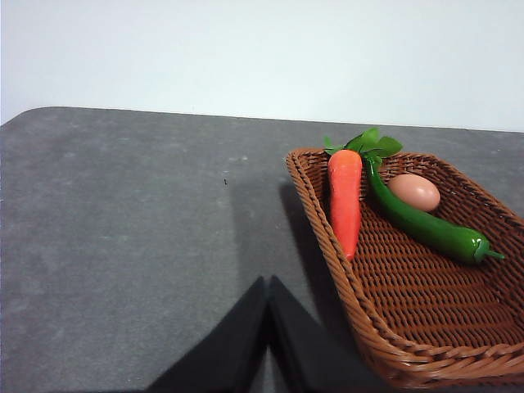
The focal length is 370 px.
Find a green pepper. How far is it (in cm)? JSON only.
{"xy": [426, 225], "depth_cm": 36.8}
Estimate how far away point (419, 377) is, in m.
0.194
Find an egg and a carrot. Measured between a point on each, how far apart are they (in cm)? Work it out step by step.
Egg: pixel (415, 191), depth: about 41.1 cm
Carrot: pixel (345, 201), depth: about 36.7 cm
Gap in the image plane: about 8.7 cm
Depth gap = 41.1 - 36.7 = 4.4 cm
Total distance = sqrt(gap in the image plane^2 + depth gap^2) = sqrt(8.7^2 + 4.4^2) = 9.7 cm
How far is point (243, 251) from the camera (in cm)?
35.8
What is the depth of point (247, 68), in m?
0.682
